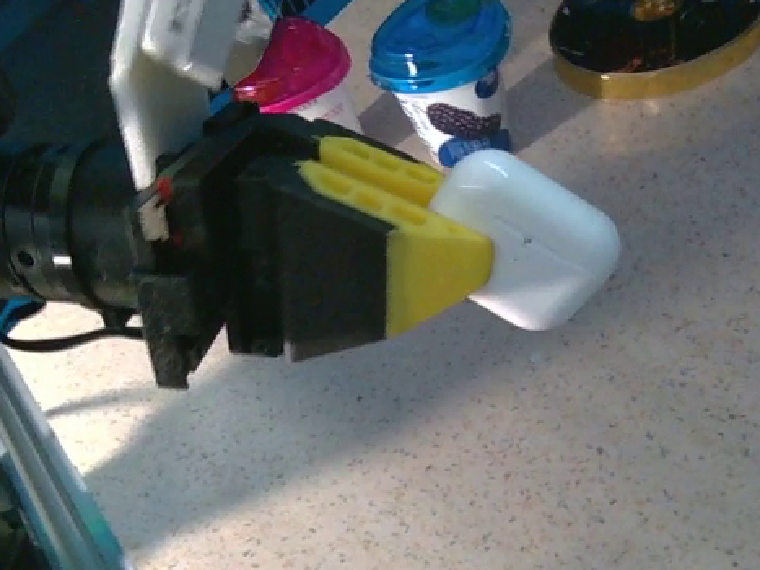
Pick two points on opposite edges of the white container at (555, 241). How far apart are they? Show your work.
True size ≈ 5.8 cm
Opposite edges: (438, 192), (595, 292)
Size in the image = √((595 − 438)² + (292 − 192)²) = 186 px
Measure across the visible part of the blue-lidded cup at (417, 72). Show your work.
True size ≈ 8.7 cm
Opposite edges: (371, 72), (498, 72)
Size in the image = 498 − 371 = 127 px
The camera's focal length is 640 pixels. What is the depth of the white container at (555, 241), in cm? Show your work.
Distance = focal length × true size ÷ size in the image = 640 × 5.8 ÷ 186 = 20.0 cm
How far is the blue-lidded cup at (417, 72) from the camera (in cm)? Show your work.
Distance = focal length × true size ÷ size in the image = 640 × 8.7 ÷ 127 = 43.8 cm
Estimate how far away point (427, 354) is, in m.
0.427
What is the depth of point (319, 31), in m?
0.481
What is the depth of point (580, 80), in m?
0.480
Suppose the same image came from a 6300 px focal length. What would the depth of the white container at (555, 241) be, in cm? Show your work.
Distance = focal length × true size ÷ size in the image = 6300 × 5.8 ÷ 186 = 196.5 cm
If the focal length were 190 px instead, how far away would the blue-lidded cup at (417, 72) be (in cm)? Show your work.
Distance = focal length × true size ÷ size in the image = 190 × 8.7 ÷ 127 = 13.0 cm
